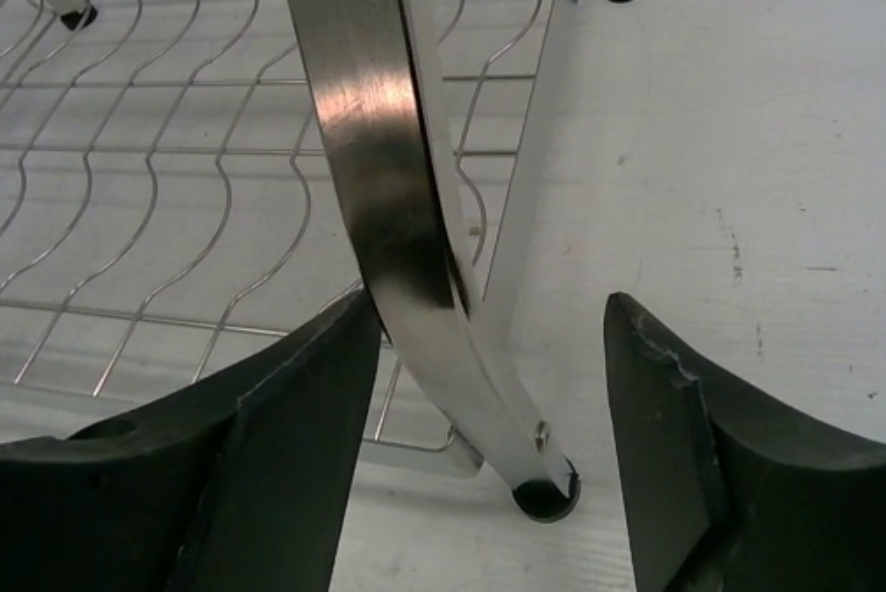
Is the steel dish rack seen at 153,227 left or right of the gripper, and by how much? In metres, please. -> About 0.181 metres left.
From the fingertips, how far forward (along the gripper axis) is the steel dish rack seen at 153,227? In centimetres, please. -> Roughly 13.9 centimetres.
